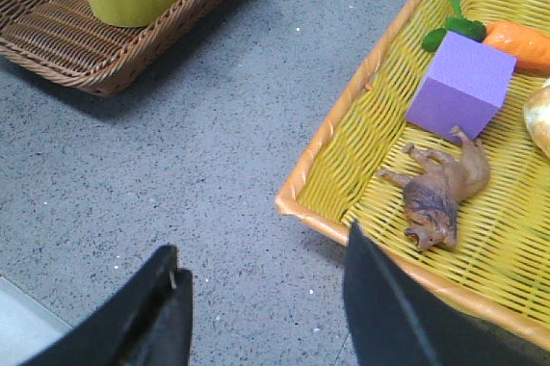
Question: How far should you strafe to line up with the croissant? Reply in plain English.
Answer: Close to 0.232 metres right.

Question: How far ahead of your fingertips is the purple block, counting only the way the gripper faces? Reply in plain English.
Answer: Around 0.271 metres forward.

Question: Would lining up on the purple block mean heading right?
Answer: Yes

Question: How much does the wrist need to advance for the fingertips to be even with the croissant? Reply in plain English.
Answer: Roughly 0.282 metres.

